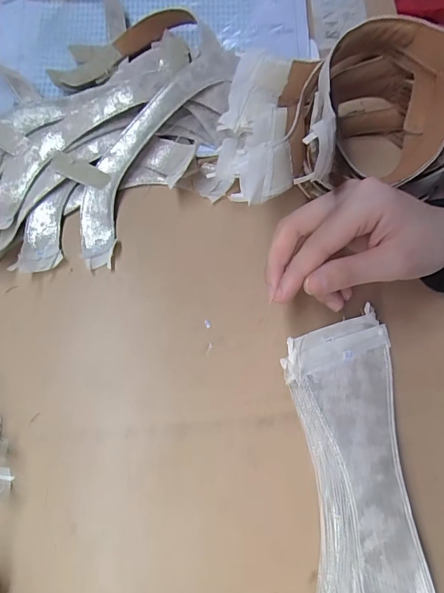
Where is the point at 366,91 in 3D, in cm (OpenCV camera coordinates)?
(11.7, -16.5, 35.3)

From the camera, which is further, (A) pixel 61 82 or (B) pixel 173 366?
(A) pixel 61 82

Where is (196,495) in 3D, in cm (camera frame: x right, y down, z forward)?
(-1.8, 14.1, 27.0)

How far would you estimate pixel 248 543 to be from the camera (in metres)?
0.261

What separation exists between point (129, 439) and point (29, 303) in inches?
5.44

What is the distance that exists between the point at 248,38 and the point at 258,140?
0.535 ft

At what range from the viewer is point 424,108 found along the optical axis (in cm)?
30.1

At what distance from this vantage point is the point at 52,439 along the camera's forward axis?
10.90 inches

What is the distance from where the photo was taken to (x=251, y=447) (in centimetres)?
28.1

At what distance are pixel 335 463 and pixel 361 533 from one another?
4.0cm

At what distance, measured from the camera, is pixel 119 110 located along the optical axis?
33.4 cm

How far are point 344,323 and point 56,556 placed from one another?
25.6 cm

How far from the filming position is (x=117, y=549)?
0.841 feet

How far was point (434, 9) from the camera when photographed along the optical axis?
518 mm

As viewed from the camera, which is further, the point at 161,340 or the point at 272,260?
the point at 161,340

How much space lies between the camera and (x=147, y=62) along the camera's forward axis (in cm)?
36.2

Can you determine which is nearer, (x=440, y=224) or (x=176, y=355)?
(x=440, y=224)

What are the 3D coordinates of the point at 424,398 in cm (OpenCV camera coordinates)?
(14.8, 7.6, 29.5)

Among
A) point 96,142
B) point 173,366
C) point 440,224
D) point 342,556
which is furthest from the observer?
point 96,142

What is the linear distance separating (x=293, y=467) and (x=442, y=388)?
12.6 centimetres

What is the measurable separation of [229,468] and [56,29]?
16.93 inches

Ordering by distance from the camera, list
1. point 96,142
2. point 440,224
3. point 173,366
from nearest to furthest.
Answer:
point 440,224, point 173,366, point 96,142

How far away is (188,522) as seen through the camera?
0.865 feet
